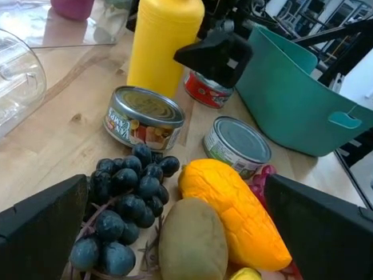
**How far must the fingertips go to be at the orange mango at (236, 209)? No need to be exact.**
0.12 metres

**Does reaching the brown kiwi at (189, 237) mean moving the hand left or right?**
right

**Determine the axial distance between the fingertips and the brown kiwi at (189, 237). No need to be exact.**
0.05 metres

